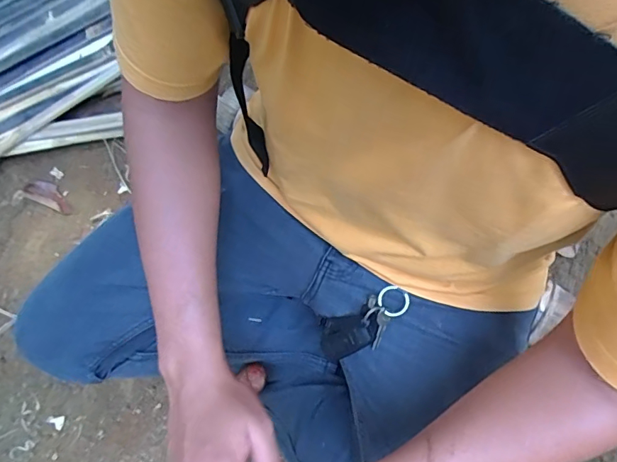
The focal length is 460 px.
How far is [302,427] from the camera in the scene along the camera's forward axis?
0.572 meters

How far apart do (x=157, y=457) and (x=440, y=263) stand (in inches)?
22.36

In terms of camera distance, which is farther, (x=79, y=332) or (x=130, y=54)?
(x=79, y=332)

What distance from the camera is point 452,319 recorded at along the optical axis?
491 mm

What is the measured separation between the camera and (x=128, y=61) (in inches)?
14.60

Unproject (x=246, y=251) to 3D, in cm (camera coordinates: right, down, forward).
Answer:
(-7.2, 2.4, 53.6)

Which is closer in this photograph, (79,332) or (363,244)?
(363,244)

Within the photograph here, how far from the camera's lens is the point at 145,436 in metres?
0.733

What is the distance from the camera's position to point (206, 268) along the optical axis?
0.414 m

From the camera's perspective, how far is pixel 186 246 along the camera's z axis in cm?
40.3

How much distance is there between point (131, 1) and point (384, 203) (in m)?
0.240

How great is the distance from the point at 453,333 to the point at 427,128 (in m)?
0.294

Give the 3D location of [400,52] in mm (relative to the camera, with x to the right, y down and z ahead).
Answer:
(43, -84, 216)

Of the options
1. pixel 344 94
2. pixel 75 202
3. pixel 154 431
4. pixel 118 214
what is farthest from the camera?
pixel 75 202

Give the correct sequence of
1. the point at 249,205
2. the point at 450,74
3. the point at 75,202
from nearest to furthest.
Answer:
the point at 450,74
the point at 249,205
the point at 75,202

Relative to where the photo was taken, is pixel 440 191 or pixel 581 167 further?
pixel 440 191

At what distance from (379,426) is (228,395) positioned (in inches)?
7.93

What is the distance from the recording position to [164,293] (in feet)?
1.305

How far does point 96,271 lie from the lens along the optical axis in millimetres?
535

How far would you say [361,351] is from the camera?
50.8 centimetres

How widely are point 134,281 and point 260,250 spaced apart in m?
0.150

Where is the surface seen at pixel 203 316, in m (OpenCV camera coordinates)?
(-0.089, 0.073, 0.393)

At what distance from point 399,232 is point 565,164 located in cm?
17.4
